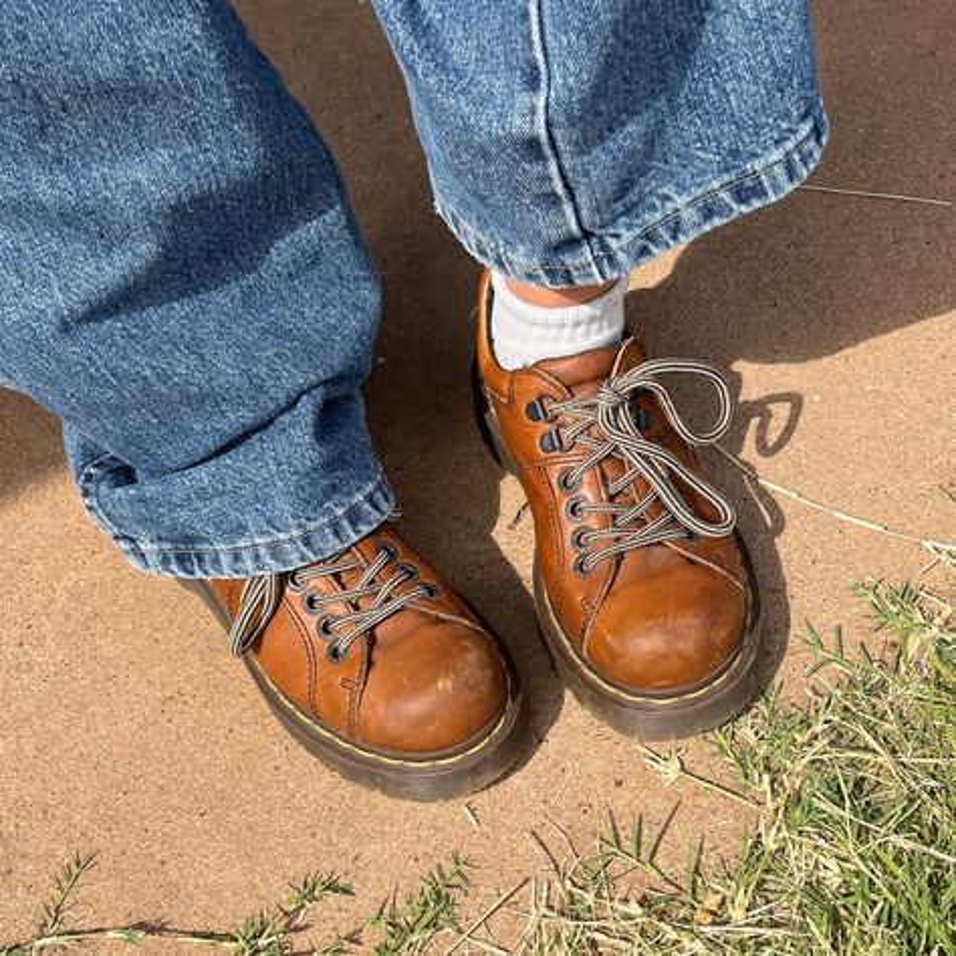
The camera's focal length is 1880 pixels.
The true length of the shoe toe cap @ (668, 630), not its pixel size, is 88mm.
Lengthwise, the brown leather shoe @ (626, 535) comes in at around 271mm.
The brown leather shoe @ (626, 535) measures 108mm across.
